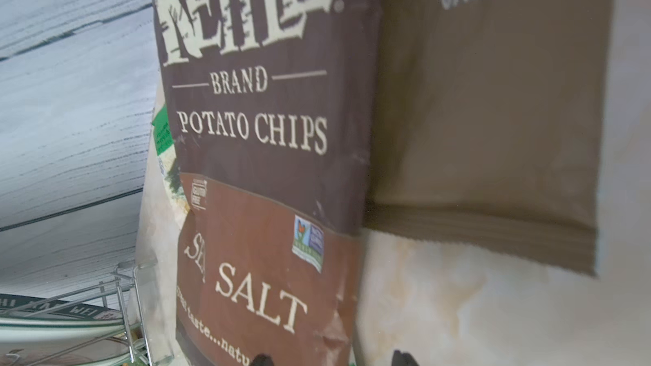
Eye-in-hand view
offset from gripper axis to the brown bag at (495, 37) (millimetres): right: 47, up: 92
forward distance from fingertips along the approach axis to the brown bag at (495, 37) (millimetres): 31
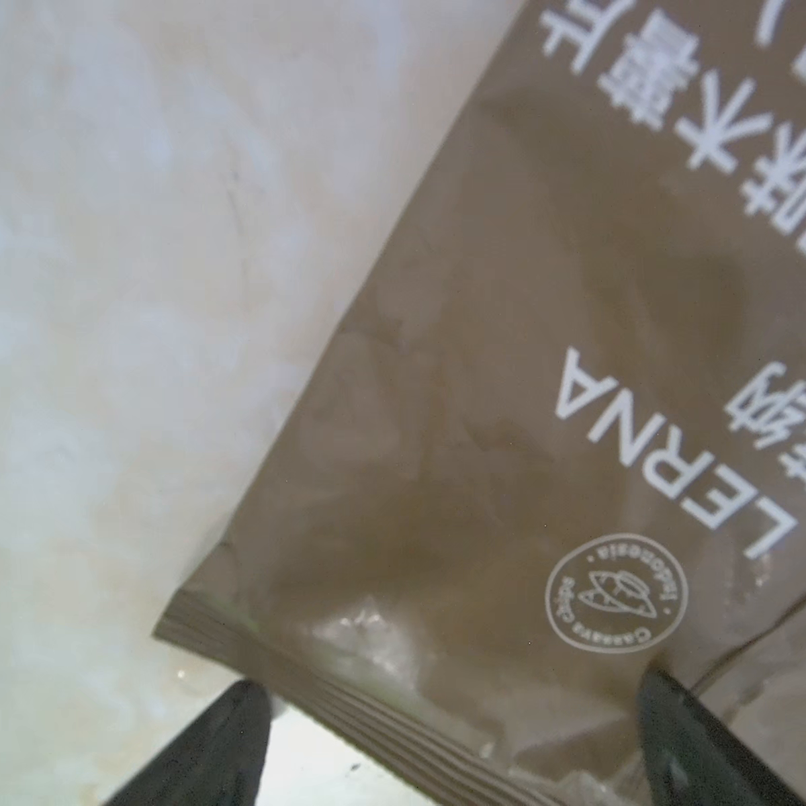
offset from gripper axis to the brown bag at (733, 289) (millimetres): right: 44, up: 74
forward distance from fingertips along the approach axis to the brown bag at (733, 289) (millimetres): 11
